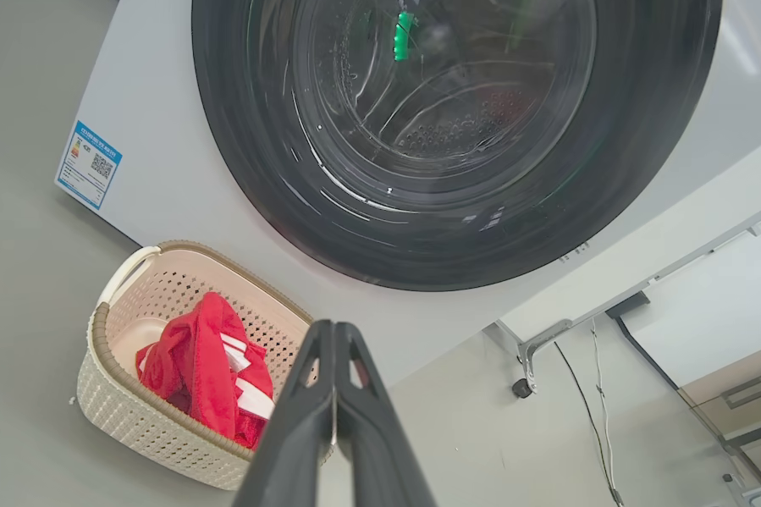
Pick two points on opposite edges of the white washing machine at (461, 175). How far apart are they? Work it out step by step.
Physical size ≈ 79.6 cm
Opposite edges: (56, 175), (715, 175)
Size in pixels = 715 - 56 = 659 px
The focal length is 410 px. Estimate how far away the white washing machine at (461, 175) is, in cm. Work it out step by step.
Depth = focal length * physical size / size in pixels = 410 * 79.6 / 659 = 49.5 cm
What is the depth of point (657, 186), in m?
0.434
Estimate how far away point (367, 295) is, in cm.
58.5
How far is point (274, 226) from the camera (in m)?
0.505
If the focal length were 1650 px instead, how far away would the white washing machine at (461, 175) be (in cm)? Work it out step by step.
Depth = focal length * physical size / size in pixels = 1650 * 79.6 / 659 = 199.3 cm
